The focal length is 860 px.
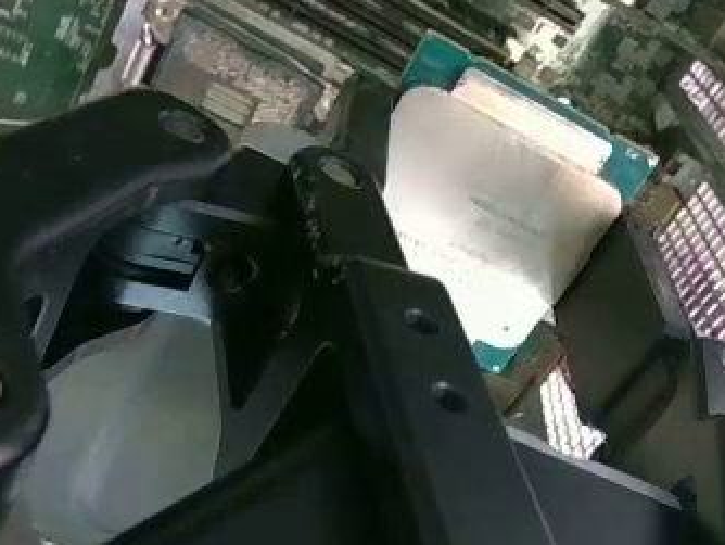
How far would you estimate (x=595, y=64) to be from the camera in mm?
320

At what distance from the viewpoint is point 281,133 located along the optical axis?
12.9cm

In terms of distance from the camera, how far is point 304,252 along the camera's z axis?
99 mm

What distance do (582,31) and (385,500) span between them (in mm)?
278

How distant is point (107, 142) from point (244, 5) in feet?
0.777

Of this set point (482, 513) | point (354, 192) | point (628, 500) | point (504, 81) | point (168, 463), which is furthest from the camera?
point (168, 463)

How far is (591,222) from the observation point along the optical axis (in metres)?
0.142

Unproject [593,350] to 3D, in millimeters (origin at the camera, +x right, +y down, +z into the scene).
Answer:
(37, 13, 136)

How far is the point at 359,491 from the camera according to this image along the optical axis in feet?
0.248

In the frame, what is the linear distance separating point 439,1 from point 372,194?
0.711 feet

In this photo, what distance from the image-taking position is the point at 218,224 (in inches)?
4.06

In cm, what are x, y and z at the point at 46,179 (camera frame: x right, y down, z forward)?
(-3.1, -0.9, 8.8)

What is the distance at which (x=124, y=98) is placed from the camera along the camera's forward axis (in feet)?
0.349

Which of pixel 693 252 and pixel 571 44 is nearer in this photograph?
pixel 693 252

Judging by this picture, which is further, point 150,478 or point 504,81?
point 150,478

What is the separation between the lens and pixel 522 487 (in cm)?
7.3

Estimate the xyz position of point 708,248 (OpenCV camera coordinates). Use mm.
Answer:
(117, -8, 281)

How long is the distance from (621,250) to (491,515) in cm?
8.0

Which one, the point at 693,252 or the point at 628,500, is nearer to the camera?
the point at 628,500

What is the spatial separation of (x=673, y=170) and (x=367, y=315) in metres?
0.261

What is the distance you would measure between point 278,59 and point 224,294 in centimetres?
23.5

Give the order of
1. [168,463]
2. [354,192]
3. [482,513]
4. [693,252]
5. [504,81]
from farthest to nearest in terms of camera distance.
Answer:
[168,463] > [693,252] > [504,81] > [354,192] > [482,513]

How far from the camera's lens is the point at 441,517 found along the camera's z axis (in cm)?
6.6
